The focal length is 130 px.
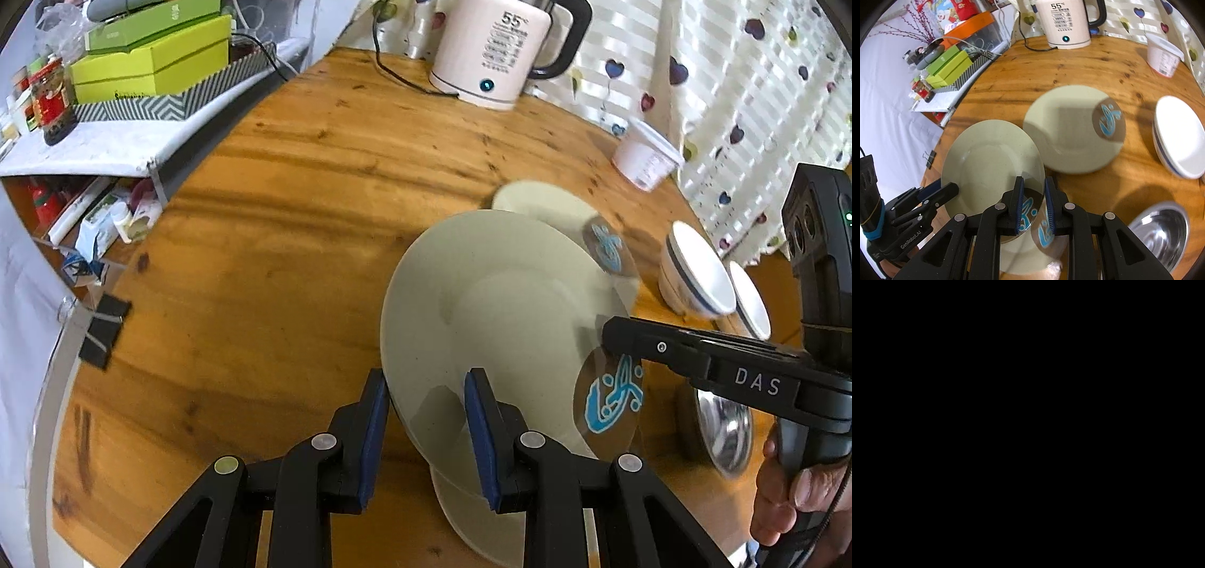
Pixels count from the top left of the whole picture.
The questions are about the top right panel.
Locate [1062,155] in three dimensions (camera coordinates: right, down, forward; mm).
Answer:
(39, 11, 169)

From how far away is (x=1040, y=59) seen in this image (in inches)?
12.24

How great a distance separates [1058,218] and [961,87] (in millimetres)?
507

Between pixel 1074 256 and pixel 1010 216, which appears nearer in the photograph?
pixel 1074 256

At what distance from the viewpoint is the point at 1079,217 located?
6.7 cm

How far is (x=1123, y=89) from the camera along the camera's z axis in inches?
7.53

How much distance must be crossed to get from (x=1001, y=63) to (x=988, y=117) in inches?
9.49

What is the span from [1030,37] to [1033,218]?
0.65 metres

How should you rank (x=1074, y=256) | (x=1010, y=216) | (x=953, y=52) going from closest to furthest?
1. (x=1074, y=256)
2. (x=1010, y=216)
3. (x=953, y=52)

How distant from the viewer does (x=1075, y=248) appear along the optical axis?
45 mm

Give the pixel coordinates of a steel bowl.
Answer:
(1162, 232)

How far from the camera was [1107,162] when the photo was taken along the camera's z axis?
13.6 centimetres

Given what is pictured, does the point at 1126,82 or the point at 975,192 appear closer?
the point at 975,192

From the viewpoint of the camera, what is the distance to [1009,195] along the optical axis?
9.5cm

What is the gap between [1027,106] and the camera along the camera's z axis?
24.0cm

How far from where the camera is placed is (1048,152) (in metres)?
0.17

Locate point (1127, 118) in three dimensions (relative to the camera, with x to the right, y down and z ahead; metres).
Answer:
(0.152, -0.044, 0.167)

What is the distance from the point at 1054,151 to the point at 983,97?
0.803ft
